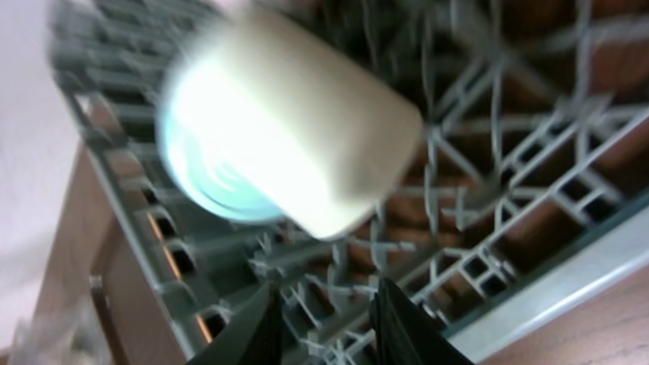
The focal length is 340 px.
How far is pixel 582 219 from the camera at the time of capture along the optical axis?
176mm

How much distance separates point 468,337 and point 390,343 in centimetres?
15.1

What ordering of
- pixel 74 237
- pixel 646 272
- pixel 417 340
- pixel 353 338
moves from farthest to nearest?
1. pixel 74 237
2. pixel 353 338
3. pixel 646 272
4. pixel 417 340

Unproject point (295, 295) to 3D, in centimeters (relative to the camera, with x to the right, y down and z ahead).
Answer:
(-2.6, 9.7, 29.4)

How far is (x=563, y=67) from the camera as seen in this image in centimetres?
17.8

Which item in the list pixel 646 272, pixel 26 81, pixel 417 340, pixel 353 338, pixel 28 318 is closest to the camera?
pixel 417 340

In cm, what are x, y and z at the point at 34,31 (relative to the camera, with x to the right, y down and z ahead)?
(-38.3, -20.0, 44.3)

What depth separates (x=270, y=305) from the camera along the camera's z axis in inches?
3.27

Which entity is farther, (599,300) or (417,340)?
(599,300)

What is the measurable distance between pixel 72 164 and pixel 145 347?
37.4 cm

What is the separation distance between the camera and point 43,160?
594 millimetres

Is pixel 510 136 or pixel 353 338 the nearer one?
pixel 510 136

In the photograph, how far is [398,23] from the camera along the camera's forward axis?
22.5 cm

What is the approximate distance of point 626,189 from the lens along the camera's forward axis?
0.167 metres

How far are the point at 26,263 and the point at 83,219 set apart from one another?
295mm

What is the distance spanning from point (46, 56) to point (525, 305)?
2.059ft

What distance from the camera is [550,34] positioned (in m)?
0.181

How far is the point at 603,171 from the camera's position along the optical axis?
0.172 meters

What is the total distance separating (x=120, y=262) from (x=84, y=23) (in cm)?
35.3

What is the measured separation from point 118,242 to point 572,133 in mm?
593

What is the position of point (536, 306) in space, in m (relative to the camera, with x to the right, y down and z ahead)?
(0.112, 0.066, 0.179)

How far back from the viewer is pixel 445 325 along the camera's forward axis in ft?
0.720

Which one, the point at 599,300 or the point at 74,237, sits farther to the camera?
the point at 74,237
